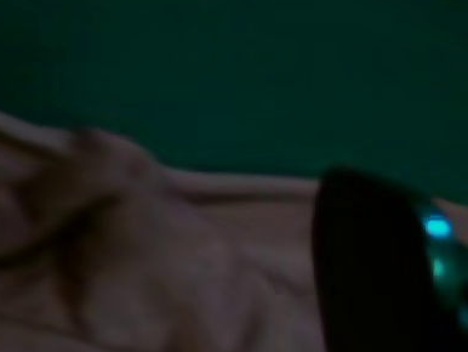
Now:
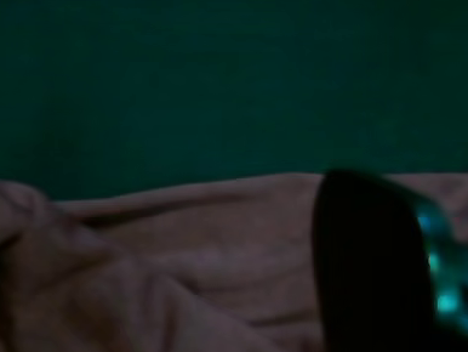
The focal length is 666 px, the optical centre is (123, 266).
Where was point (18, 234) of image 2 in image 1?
[118, 196]
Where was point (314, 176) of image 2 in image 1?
hidden
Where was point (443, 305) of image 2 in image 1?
on the gripper
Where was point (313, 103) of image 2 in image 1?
[435, 119]
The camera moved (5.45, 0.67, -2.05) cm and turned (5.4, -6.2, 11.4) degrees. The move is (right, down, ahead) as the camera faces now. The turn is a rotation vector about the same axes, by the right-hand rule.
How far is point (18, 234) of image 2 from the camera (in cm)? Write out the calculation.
Same point in image 1: (118, 196)
Lens distortion: small
Without the rotation = (118, 196) rotated by (-5.4, 6.2, -11.4) degrees = (182, 254)
Shift in x = 182 - 18 = 164 px
Pixels from centre = 182 - 123 = 59 px
Depth = (focal length * move right - pixels from centre * move ahead) / shift = (666 * 5.45 - 59 * (-2.05)) / 164 = (3629.7 - (-120.95)) / 164 = 3750.65 / 164 = 22.9 cm
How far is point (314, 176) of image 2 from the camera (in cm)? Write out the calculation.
Same point in image 1: hidden, so can't triangulate
Depth by eye ~ 24.0 cm
